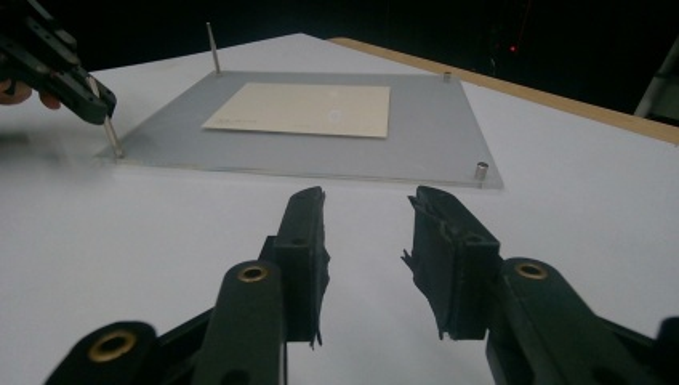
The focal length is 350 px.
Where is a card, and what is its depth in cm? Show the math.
Pixel: (309, 111)
Edges: (222, 105), (389, 112)
Size in the image = √((389 − 222)² + (112 − 105)²) = 167 px
True size ≈ 18.7 cm
Depth = focal length × true size / size in the image = 350 × 18.7 / 167 = 39.2 cm
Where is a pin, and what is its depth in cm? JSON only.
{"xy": [114, 137], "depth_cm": 29.8}
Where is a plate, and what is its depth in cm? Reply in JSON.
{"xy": [433, 151], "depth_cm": 30.8}
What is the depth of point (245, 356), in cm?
5.0
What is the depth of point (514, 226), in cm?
22.9
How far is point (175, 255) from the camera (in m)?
0.211
